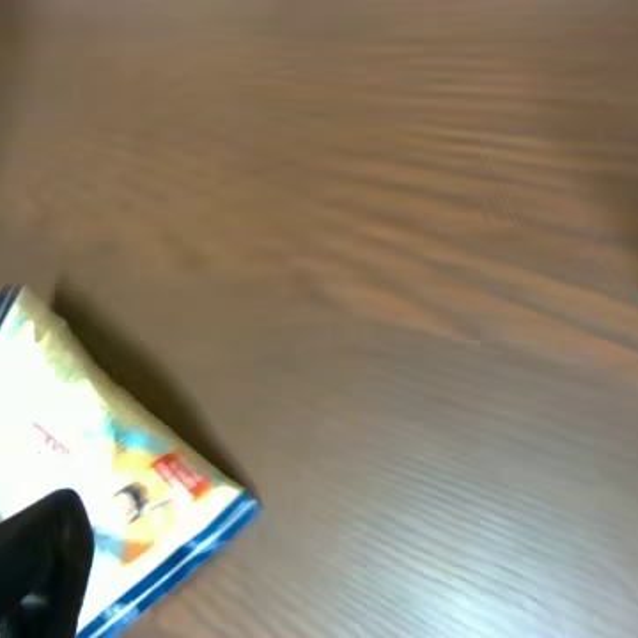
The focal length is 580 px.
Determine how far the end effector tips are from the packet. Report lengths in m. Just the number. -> 0.275
